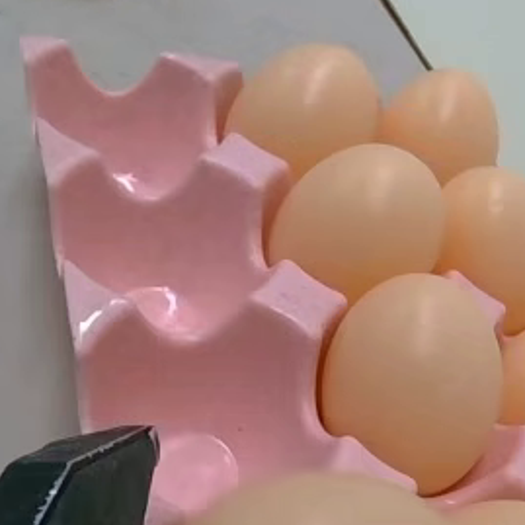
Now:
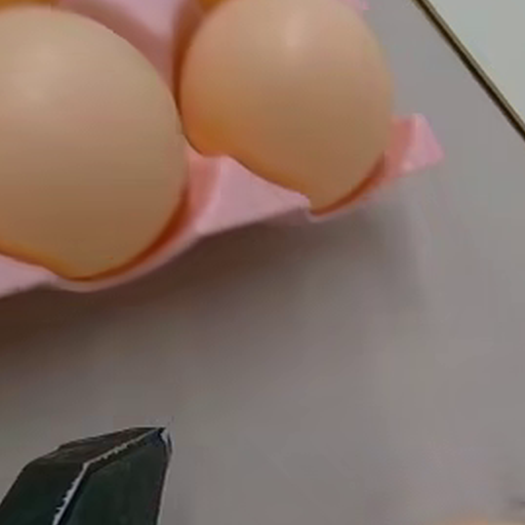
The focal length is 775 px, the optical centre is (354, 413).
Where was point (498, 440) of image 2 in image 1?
out of view
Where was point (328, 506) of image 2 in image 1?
out of view
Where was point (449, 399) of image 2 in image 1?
out of view
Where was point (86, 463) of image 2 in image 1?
on the gripper
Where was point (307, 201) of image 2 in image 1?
out of view
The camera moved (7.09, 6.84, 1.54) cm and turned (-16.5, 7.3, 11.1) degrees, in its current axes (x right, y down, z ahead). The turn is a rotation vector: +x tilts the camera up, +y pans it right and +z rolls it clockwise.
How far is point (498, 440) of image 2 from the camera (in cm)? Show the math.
Match in image 1: out of view, so can't triangulate
Depth: about 16.7 cm
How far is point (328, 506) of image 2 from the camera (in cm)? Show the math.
Match in image 1: out of view, so can't triangulate
Depth: about 14.4 cm
